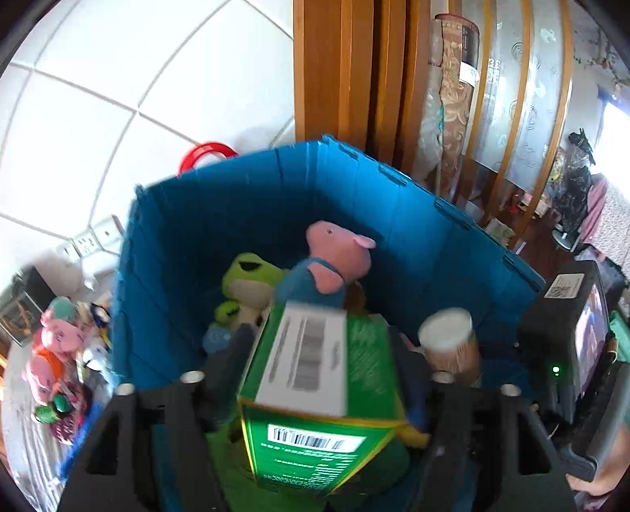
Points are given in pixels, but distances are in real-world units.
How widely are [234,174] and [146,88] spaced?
0.38 m

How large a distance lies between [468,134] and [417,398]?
1.33 meters

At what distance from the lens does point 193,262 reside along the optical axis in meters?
0.48

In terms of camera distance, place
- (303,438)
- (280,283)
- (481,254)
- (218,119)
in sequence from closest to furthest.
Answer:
1. (303,438)
2. (481,254)
3. (280,283)
4. (218,119)

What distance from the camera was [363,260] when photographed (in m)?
0.38

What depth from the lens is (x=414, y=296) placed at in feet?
1.21

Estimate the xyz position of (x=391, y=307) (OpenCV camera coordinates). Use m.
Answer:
(0.139, 0.091, 0.423)

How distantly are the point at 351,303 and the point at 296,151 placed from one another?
32.1cm

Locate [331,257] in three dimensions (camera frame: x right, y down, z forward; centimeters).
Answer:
(2.5, 0.3, 37.4)

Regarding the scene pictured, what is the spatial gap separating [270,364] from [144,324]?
0.618ft

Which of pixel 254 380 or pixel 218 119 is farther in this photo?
pixel 218 119

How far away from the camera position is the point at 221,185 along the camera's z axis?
43.7 centimetres

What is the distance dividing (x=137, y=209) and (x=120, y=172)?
363 millimetres

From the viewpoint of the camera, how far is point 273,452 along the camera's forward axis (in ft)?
0.26

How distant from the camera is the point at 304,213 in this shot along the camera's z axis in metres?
0.56

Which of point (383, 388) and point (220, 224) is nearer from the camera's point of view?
point (383, 388)

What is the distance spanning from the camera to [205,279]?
50.7 centimetres

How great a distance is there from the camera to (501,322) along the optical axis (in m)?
0.23

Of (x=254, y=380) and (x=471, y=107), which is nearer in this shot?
(x=254, y=380)

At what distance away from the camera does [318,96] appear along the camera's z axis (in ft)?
1.88

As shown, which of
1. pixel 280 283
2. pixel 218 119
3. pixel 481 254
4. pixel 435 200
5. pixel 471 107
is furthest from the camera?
pixel 471 107

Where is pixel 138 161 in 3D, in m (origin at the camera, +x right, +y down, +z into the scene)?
(-0.472, -0.258, 0.500)

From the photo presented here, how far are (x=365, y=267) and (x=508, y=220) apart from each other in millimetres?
2811
